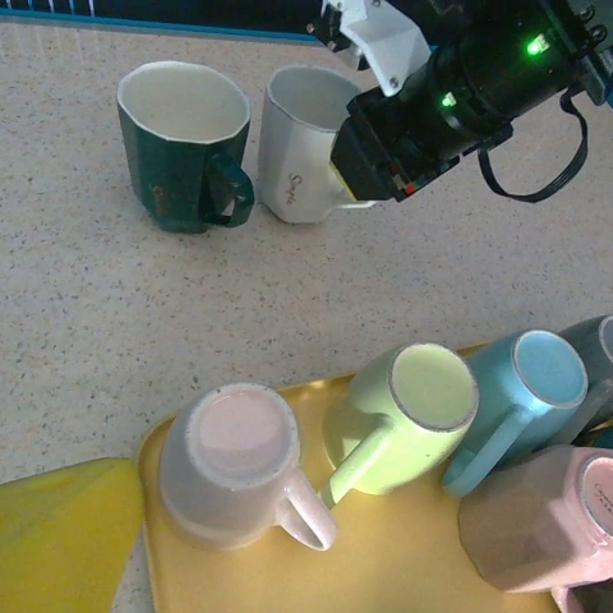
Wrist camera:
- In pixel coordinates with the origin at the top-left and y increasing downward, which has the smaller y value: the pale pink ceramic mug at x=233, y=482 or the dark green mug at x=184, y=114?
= the dark green mug
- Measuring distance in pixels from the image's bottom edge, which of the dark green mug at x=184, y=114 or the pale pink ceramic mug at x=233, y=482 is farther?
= the dark green mug
